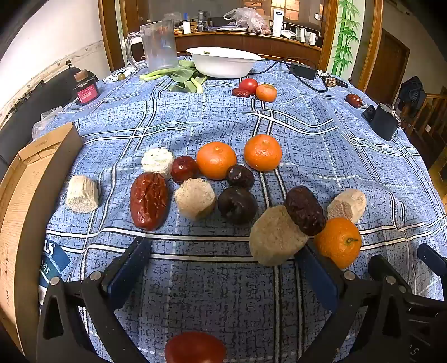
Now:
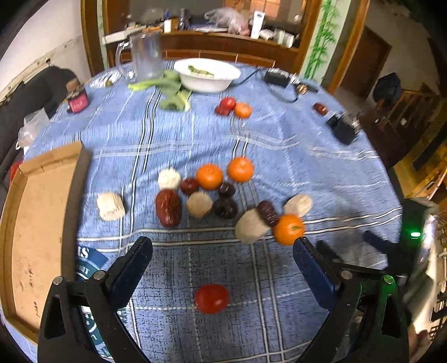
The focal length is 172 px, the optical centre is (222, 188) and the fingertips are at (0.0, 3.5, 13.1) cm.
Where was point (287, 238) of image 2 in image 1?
[338, 256]
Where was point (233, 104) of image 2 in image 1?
[255, 85]
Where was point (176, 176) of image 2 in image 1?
[168, 157]
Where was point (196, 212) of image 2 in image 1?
[188, 207]
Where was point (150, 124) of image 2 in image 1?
[153, 106]
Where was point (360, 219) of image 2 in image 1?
[415, 228]
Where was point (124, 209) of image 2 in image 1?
[97, 199]
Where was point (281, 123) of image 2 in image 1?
[313, 106]
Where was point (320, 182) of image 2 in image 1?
[368, 177]
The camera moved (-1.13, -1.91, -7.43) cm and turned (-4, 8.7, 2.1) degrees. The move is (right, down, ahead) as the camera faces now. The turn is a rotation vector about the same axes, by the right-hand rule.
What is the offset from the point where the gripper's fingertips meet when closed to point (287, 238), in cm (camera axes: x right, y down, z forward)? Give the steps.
In image 1: (338, 256)
Lens distortion: too large to triangulate
Depth by eye ≈ 16.9 cm
Right of the camera ≈ 7.0 cm
Down from the camera ≈ 5.4 cm
From the fingertips = (right, down, depth) − fingertips = (7.0, 5.4, 16.9) − (0.0, 3.5, 13.1) = (7.0, 1.9, 3.8) cm
If I closed now, would that point be between the fingertips? no
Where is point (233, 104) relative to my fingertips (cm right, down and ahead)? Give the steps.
In image 1: (255, 85)
Lens distortion: too large to triangulate
Depth by eye ≈ 30.0 cm
Right of the camera ≈ 2.1 cm
Down from the camera ≈ -15.9 cm
From the fingertips = (right, down, depth) − fingertips = (2.1, -15.9, 30.0) − (0.0, 3.5, 13.1) = (2.1, -19.4, 16.9) cm
If I closed now, would that point be between the fingertips? no
